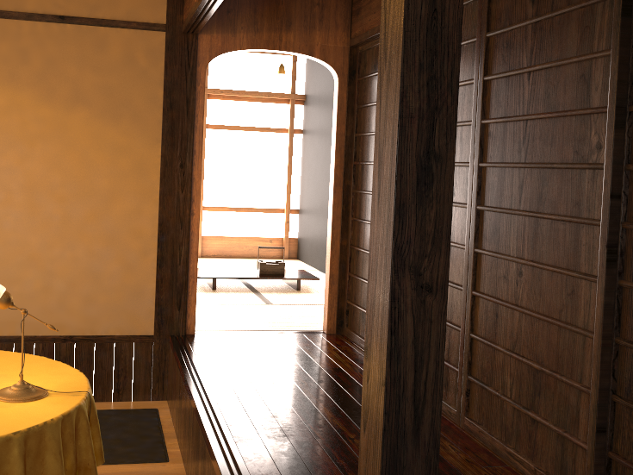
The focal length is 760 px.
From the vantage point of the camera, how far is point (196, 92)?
4.98 meters

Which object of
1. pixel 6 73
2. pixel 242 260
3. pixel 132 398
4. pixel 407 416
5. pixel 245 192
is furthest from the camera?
pixel 245 192

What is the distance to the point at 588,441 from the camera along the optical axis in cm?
268

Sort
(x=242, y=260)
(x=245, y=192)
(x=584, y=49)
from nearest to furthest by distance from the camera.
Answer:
1. (x=584, y=49)
2. (x=242, y=260)
3. (x=245, y=192)

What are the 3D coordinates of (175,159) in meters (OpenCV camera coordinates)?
(-0.93, -0.51, 4.98)

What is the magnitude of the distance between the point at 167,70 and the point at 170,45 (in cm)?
16

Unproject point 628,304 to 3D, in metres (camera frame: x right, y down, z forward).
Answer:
(1.02, 0.22, 2.59)

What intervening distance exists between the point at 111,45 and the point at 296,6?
127cm

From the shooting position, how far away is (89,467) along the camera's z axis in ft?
9.27

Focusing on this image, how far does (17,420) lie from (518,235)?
202 centimetres

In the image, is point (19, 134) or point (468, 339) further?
point (19, 134)

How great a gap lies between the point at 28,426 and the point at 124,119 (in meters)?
2.74

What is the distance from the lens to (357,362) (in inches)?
184

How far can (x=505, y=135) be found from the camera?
3259mm

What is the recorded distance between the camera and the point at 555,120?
291cm

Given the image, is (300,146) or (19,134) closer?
(19,134)

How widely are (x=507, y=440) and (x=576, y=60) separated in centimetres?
154

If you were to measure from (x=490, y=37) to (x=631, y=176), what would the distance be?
110cm

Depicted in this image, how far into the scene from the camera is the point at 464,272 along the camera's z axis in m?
3.57

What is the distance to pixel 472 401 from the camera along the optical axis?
3524mm

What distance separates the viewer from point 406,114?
126cm

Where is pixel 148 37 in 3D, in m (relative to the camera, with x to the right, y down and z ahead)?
(-1.09, -1.30, 4.86)
